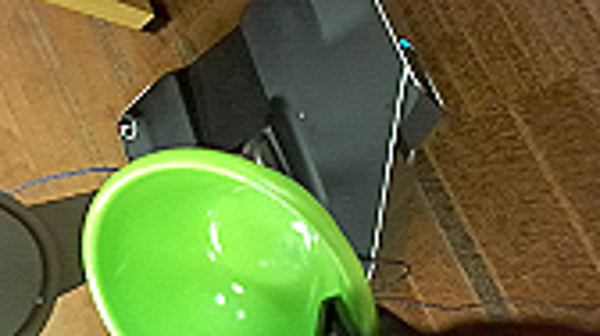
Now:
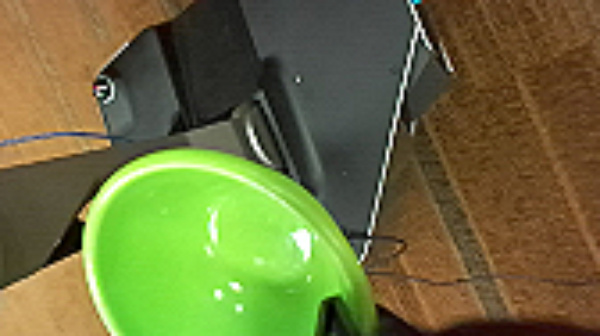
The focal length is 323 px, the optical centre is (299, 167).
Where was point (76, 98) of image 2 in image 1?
[101, 134]
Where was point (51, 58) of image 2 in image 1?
[78, 99]
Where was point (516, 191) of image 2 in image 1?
[519, 215]
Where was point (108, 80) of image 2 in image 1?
[132, 119]
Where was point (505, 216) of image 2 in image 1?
[511, 240]
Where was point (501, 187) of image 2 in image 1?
[505, 211]
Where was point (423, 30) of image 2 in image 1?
[412, 72]
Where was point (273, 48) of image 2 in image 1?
[279, 88]
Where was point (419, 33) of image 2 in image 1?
[408, 76]
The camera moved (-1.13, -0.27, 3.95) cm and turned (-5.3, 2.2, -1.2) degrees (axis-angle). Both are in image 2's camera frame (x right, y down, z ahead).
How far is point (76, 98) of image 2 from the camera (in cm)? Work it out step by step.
In image 1: (101, 134)
Lens distortion: small
Without the rotation = (101, 134) rotated by (5.3, -2.2, 1.2) degrees = (81, 98)
Disparity in x = 81 - 76 = 5 px, too small to triangulate
Estimated depth ~ 118.4 cm
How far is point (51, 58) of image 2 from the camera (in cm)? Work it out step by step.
In image 1: (78, 99)
Lens distortion: small
Without the rotation = (78, 99) rotated by (5.3, -2.2, 1.2) degrees = (55, 60)
Disparity in x = 55 - 51 = 4 px, too small to triangulate
Estimated depth ~ 120.1 cm
